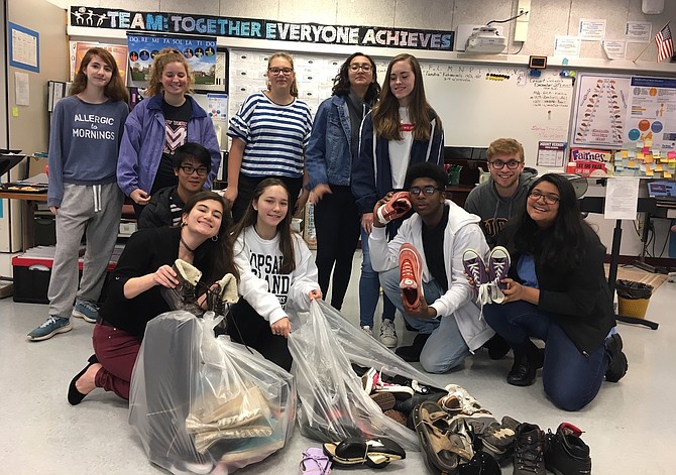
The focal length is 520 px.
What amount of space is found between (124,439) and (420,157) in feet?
6.10

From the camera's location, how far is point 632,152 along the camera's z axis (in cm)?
549

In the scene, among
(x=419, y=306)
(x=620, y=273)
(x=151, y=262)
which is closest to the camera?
(x=151, y=262)

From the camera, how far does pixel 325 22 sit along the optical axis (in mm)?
5266

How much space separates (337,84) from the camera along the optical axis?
2.90 meters

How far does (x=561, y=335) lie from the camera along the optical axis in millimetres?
2285

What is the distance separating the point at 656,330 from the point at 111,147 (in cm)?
356

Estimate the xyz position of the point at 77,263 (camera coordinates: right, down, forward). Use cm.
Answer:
(-141, 14, 284)

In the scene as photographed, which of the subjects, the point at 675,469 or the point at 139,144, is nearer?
the point at 675,469

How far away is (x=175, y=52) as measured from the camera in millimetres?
2680

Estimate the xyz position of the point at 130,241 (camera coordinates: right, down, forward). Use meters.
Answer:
(-0.79, 0.02, 2.00)

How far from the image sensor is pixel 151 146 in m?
2.70

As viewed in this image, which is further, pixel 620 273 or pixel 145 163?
pixel 620 273

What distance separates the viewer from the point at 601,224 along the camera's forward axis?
18.3 feet

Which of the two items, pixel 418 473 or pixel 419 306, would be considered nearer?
pixel 418 473

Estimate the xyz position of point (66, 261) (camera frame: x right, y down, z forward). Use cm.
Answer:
(-145, 13, 279)

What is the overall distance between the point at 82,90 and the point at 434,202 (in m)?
1.93

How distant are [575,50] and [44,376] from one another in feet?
17.8

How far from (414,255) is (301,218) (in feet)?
9.34

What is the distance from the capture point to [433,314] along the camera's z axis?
238 centimetres

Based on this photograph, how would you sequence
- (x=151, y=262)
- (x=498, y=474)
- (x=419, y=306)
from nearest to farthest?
(x=498, y=474) < (x=151, y=262) < (x=419, y=306)

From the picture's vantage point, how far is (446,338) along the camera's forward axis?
2564 mm

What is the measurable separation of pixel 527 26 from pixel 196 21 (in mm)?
3312
